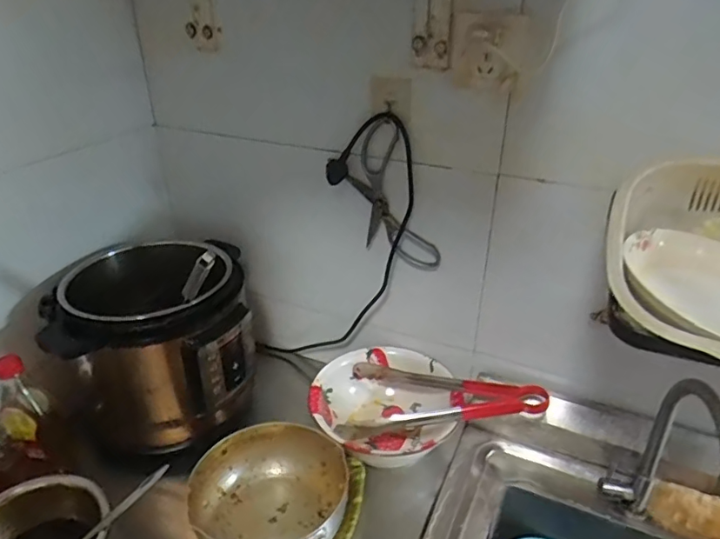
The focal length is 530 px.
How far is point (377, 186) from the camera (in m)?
0.790
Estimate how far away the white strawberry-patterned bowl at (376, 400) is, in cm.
84.6
